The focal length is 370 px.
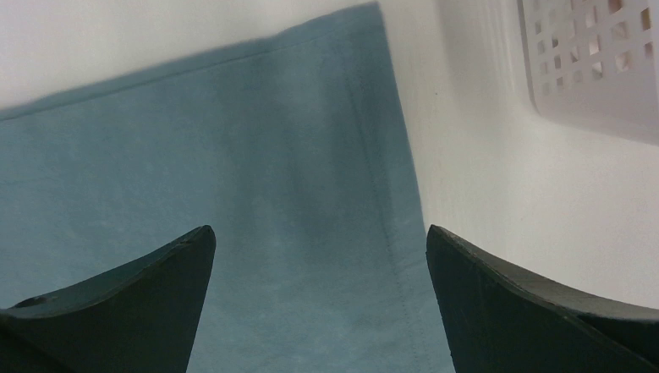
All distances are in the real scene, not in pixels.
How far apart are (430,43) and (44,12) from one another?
192 mm

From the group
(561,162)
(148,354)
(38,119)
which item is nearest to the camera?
(148,354)

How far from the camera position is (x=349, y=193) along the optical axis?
0.195 metres

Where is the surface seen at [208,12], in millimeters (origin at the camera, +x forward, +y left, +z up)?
(181, 60, 87)

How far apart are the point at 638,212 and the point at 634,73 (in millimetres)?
123

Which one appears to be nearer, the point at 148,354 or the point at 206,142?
the point at 148,354

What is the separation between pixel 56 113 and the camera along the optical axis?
172mm

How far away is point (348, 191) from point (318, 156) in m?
0.025

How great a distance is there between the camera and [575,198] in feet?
0.709

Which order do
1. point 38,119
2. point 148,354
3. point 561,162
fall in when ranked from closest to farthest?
point 148,354 < point 38,119 < point 561,162

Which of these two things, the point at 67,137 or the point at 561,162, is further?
the point at 561,162

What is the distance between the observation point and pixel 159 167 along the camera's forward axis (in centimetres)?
18.0

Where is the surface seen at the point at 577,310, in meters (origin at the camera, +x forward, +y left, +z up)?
(0.065, -0.044, -0.022)

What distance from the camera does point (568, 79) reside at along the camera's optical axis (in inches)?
7.04

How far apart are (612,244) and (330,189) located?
6.93 inches

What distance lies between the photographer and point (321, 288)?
19.5cm

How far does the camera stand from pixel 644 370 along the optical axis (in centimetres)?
5.3

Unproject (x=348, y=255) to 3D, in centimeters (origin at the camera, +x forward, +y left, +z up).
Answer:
(19.7, -1.0, -3.7)

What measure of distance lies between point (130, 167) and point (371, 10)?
0.483 ft

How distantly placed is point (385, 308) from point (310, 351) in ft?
0.154

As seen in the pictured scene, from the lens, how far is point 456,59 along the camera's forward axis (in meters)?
0.202

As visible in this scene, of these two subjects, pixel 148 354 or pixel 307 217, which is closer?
pixel 148 354

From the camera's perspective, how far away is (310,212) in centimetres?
19.3
